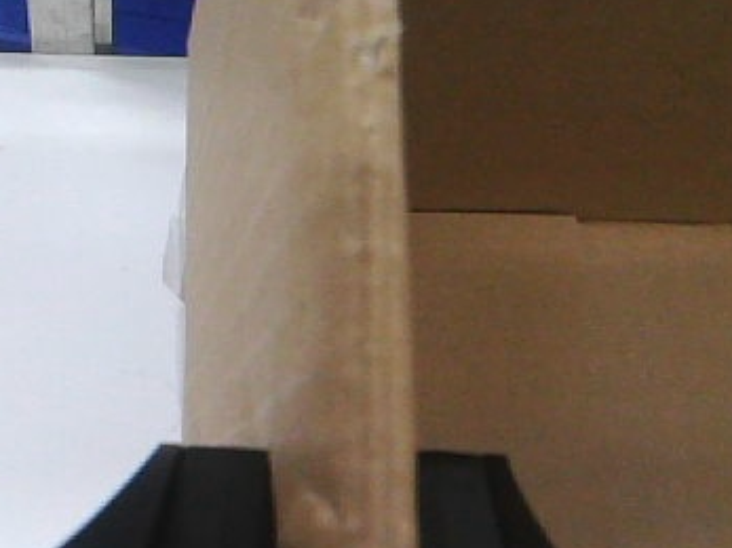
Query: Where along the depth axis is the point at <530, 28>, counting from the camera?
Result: ~258 mm
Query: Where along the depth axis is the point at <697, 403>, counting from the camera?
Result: ~380 mm
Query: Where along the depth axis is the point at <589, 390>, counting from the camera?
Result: ~372 mm
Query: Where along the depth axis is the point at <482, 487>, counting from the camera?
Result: ~98 mm
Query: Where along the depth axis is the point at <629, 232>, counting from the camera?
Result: ~384 mm
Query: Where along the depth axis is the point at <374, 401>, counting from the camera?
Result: ~84 mm
